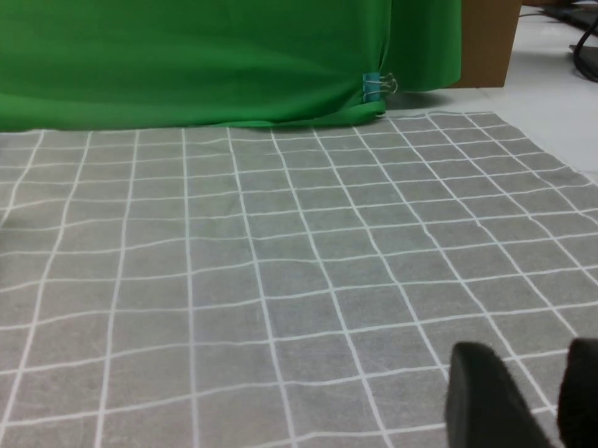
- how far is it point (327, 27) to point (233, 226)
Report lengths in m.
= 0.241
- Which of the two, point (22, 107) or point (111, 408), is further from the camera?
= point (22, 107)
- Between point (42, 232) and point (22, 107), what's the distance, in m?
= 0.220
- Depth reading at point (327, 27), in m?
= 0.541
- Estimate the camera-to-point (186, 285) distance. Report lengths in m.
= 0.351
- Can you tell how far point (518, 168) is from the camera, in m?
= 0.510
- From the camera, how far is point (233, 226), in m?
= 0.414
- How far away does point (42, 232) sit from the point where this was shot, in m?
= 0.400
